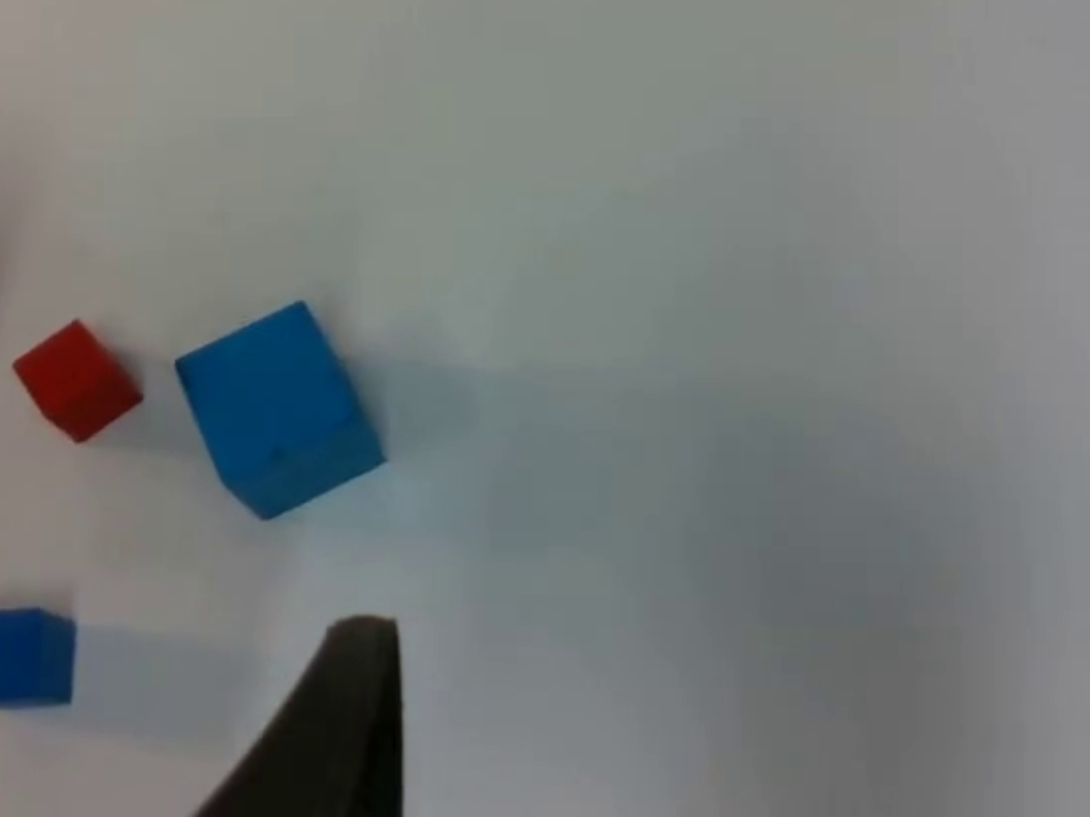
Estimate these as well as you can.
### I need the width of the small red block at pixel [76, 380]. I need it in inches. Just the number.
1.3

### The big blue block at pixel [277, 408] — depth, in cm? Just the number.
39.9

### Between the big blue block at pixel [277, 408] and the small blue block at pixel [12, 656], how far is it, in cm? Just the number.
11.8

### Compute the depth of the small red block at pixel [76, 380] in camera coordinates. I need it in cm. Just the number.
43.6

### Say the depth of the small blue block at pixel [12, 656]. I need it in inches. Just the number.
15.7

